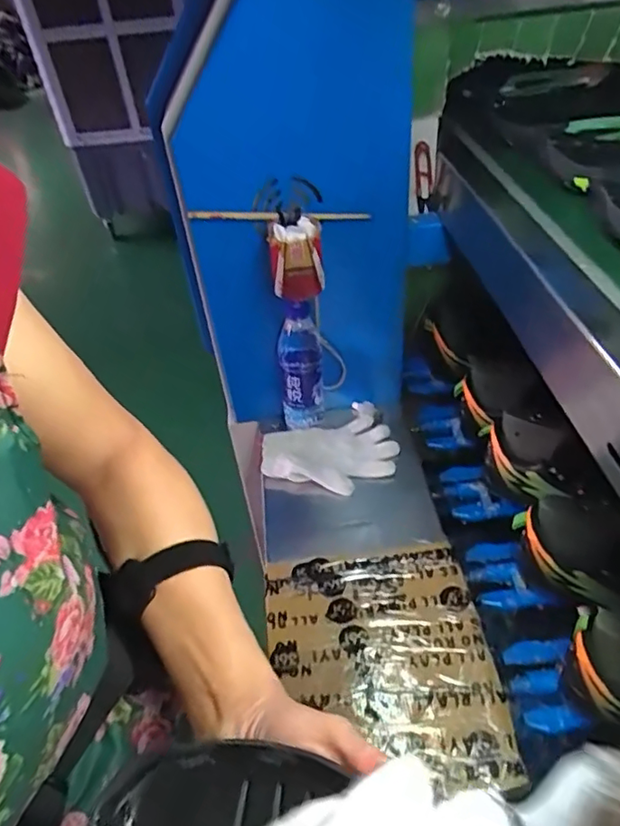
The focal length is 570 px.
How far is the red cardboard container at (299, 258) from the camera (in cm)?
71.6
